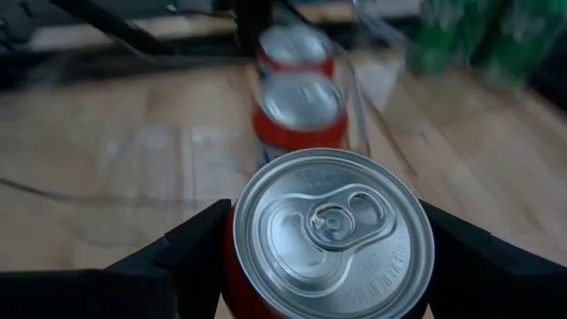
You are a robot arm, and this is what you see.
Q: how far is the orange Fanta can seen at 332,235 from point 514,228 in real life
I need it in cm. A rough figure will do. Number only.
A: 27
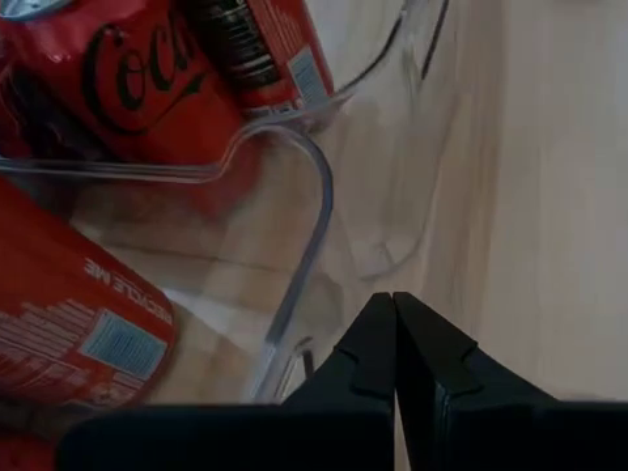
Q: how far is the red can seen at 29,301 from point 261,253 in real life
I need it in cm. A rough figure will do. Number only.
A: 11
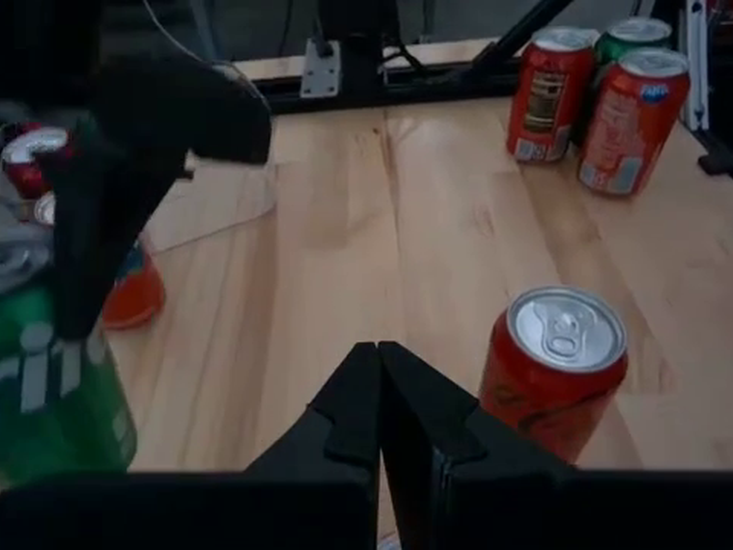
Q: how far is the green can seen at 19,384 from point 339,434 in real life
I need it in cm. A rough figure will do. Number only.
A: 16
